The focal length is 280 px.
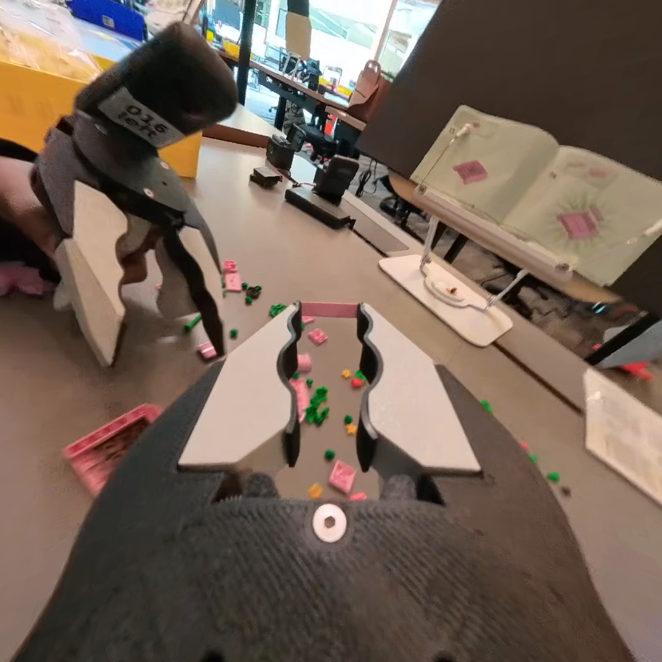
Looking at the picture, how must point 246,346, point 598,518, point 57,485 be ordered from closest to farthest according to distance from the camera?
point 246,346
point 57,485
point 598,518

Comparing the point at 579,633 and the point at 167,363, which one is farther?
the point at 167,363

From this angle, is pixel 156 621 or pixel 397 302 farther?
pixel 397 302

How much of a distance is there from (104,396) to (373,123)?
46.5 cm

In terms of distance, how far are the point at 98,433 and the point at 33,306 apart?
13.8cm

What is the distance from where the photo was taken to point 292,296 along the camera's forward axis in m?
0.347

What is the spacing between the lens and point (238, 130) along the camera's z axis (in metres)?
0.738

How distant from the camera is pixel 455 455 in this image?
0.214 ft

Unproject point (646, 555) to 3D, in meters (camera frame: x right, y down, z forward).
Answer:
(0.275, 0.196, 0.243)

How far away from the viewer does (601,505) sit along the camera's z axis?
0.267 m

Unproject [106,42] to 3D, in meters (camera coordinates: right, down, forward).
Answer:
(-0.779, -0.998, 0.962)

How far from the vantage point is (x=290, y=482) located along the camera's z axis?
0.631ft

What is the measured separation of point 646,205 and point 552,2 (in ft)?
0.833

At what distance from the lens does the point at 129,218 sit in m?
0.192

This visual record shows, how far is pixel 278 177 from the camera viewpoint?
577 millimetres

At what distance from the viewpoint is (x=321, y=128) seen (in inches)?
110.20

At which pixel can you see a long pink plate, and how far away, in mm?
(329, 310), 154 mm

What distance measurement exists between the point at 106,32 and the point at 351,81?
4.581 meters
